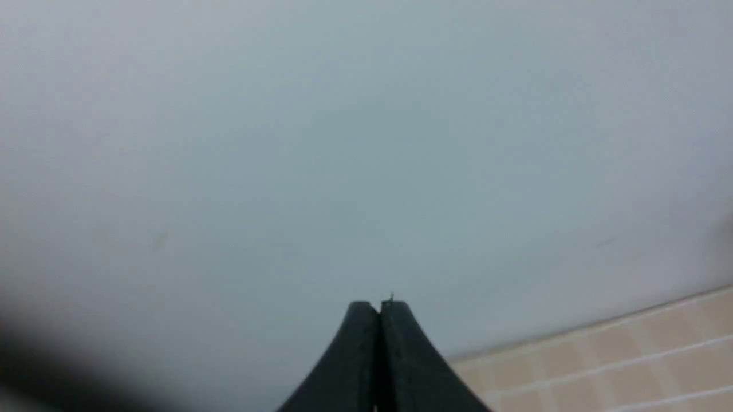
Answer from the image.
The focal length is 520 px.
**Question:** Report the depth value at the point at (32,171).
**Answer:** The depth is 0.352 m.

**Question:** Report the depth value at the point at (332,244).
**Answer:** The depth is 0.412 m.

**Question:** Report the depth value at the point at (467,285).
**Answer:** The depth is 0.451 m.

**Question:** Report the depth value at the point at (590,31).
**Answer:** The depth is 0.323 m.

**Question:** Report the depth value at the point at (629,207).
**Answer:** The depth is 0.405 m.

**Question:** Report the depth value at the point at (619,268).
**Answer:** The depth is 0.445 m.

